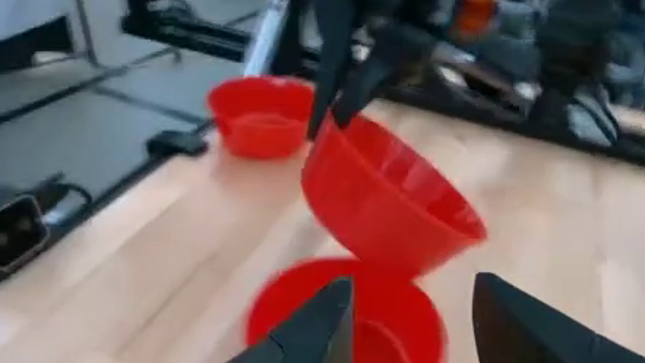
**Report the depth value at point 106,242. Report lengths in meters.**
Roughly 0.384 m

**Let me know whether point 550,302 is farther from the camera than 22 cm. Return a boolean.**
True

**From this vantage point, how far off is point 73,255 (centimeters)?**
Roughly 37.0 cm

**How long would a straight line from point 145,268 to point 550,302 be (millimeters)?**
Roughly 316 mm

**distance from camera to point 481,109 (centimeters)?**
Roughly 60.0 cm

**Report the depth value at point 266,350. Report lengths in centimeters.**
Roughly 6.8 cm

